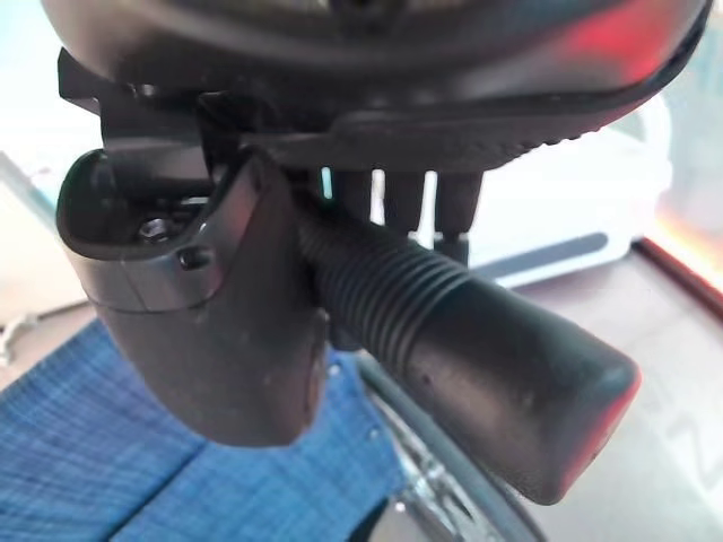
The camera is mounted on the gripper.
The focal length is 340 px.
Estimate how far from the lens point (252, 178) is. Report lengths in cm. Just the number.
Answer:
6.8
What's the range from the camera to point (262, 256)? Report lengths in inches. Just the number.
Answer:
2.8
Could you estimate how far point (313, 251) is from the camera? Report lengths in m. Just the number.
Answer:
0.095
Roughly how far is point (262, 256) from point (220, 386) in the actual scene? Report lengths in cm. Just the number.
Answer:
3.0
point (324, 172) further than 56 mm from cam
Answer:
Yes
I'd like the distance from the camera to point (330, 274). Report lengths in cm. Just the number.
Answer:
9.0
